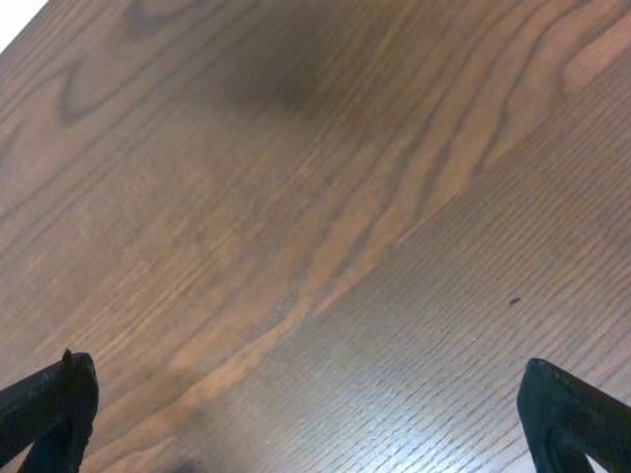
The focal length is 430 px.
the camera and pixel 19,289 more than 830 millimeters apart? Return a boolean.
false
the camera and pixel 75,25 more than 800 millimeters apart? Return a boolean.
false
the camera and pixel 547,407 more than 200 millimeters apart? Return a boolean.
false
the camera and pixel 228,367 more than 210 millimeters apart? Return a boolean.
true
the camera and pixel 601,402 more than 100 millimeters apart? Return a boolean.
false
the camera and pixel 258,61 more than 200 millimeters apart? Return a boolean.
true
